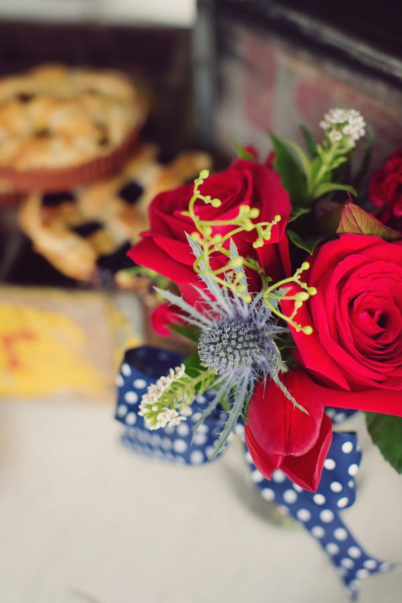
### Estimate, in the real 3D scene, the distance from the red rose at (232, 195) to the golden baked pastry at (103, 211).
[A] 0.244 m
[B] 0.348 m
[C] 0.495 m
[A]

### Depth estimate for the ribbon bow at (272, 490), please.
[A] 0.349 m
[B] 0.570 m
[A]

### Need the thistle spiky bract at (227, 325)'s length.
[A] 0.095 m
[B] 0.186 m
[A]

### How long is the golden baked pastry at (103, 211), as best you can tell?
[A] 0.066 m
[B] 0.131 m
[B]

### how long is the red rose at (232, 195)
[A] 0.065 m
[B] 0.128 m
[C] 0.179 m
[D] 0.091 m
[A]

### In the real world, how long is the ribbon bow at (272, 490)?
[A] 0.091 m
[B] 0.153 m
[B]

